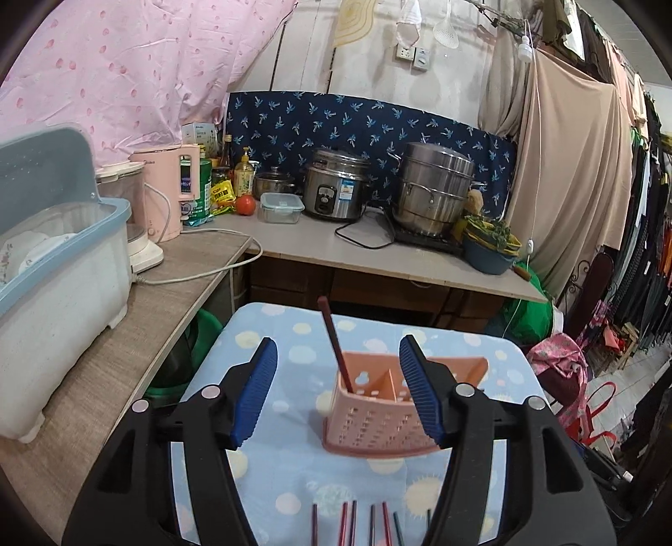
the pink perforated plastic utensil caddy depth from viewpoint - 21.3 centimeters
